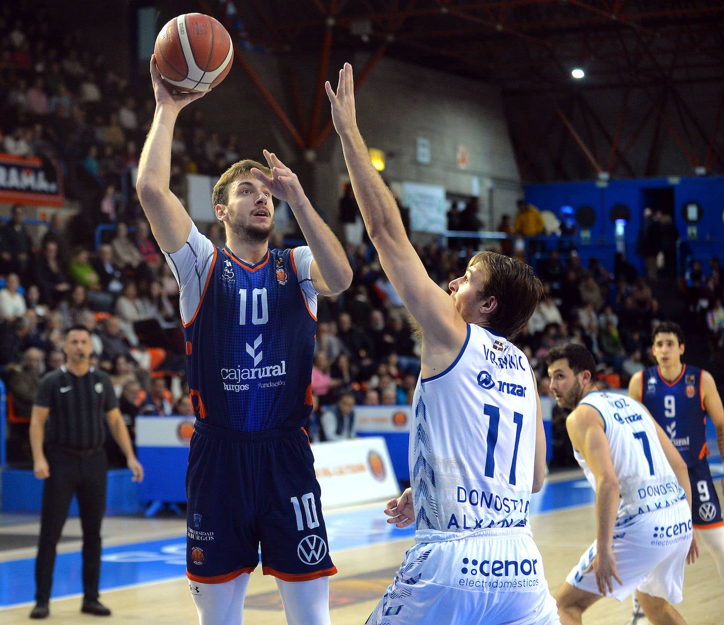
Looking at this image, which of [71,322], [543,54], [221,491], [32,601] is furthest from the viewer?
[543,54]

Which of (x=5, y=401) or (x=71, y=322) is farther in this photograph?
(x=71, y=322)

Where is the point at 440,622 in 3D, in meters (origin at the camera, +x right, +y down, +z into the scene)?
(0.23, 0.92, 2.97)

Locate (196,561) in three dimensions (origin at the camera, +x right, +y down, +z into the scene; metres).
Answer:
(-0.63, 0.95, 3.80)

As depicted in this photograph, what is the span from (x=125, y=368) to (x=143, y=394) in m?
0.39

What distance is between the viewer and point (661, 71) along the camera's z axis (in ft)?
93.3

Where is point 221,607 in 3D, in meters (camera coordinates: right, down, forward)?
(-0.53, 1.12, 3.79)

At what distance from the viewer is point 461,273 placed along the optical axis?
69.5 feet

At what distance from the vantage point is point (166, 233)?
3676 millimetres

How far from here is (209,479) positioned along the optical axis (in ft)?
12.5

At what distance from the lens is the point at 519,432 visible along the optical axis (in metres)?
3.18

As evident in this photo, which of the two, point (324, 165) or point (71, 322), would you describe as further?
point (324, 165)

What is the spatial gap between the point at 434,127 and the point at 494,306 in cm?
2285

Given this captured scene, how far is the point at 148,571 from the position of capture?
8.53 meters

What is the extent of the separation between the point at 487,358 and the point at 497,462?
0.32m

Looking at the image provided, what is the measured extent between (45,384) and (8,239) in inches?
275

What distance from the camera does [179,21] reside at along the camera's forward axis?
4.08 metres

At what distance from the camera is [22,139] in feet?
50.9

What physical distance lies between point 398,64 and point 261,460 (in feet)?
71.4

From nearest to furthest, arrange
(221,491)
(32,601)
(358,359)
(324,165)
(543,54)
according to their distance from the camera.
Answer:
(221,491), (32,601), (358,359), (324,165), (543,54)

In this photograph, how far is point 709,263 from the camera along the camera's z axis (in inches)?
1076

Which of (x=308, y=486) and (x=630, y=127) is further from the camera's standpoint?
(x=630, y=127)

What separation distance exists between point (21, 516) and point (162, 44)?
28.1 feet
